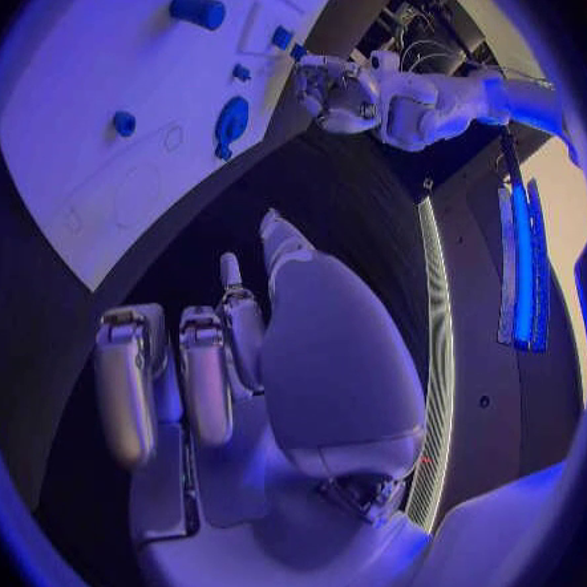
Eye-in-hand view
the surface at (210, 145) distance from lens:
20 cm
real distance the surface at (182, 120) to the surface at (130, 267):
18 cm
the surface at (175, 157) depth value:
15 cm
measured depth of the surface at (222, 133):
19 cm
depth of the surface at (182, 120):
12 cm
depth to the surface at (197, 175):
22 cm
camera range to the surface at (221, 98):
15 cm
